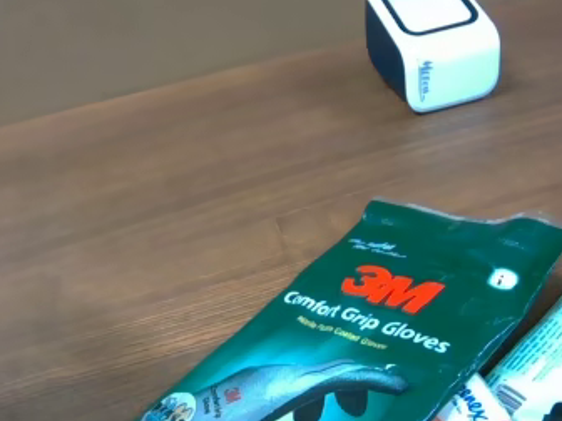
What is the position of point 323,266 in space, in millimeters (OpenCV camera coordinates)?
(27, 36, 346)

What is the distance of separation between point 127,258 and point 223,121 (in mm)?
195

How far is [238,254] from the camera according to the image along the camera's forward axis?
0.385 metres

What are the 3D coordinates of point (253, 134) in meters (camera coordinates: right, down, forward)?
(-0.026, -0.070, 0.512)

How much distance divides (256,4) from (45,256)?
354 mm

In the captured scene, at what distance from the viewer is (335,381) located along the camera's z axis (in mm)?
247

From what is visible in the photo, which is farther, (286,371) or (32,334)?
(32,334)

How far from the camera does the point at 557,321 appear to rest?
27.7 cm

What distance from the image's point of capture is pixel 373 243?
35.6 cm

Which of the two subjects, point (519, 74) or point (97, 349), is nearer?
point (97, 349)

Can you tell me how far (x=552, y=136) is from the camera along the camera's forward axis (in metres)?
0.444

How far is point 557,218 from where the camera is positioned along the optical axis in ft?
1.216

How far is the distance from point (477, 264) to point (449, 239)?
0.097 feet

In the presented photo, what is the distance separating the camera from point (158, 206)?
17.50 inches

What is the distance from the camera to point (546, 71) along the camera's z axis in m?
0.527

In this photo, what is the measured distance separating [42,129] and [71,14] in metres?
0.123

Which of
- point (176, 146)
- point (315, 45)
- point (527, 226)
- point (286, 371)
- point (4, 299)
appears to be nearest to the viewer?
point (286, 371)

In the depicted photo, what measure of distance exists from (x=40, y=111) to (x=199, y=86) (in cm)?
18.2

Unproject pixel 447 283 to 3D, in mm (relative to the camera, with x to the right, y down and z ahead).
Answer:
(89, 39, 293)

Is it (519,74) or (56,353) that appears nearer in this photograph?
(56,353)

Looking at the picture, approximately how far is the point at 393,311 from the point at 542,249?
8.6cm

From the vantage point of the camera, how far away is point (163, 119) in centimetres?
56.0

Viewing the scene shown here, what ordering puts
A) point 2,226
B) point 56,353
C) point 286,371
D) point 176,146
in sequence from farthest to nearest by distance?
point 176,146 → point 2,226 → point 56,353 → point 286,371
